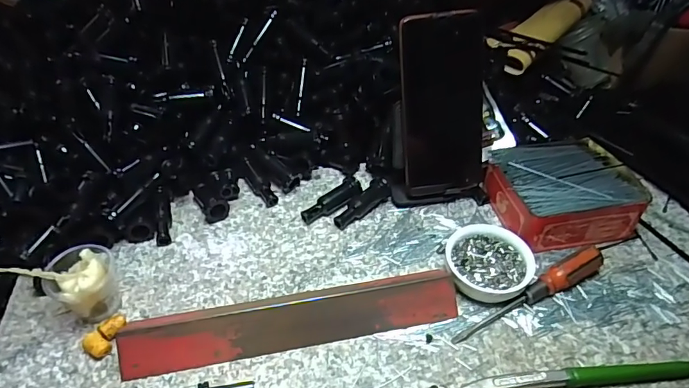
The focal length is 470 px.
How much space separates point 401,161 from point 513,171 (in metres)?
0.109

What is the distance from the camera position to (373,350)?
14.22 inches

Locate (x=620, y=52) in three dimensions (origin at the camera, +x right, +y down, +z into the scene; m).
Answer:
(0.378, -0.194, 0.639)

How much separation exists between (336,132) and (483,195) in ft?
0.550

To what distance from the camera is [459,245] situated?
419 mm

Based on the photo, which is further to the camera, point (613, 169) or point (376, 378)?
point (613, 169)

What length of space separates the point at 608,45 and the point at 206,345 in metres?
0.647

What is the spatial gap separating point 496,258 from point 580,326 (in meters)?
0.083

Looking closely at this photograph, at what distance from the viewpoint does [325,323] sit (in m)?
0.368

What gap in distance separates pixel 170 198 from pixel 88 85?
13.4 cm

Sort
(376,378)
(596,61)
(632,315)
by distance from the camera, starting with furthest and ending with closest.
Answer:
1. (596,61)
2. (632,315)
3. (376,378)

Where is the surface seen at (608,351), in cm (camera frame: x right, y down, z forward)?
(20.6, 12.2, 36.3)

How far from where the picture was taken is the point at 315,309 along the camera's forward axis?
369 millimetres

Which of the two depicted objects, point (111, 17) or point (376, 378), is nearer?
point (376, 378)

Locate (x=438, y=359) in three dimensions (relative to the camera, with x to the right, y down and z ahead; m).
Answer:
(0.072, 0.126, 0.356)

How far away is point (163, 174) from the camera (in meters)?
0.462

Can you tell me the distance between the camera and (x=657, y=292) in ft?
1.323

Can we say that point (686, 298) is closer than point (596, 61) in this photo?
Yes

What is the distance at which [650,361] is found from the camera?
35.8cm

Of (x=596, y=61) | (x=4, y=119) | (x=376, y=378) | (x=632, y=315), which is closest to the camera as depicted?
(x=376, y=378)

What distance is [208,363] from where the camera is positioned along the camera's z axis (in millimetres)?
351

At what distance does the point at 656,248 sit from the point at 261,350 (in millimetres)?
377

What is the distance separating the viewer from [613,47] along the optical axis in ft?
2.119
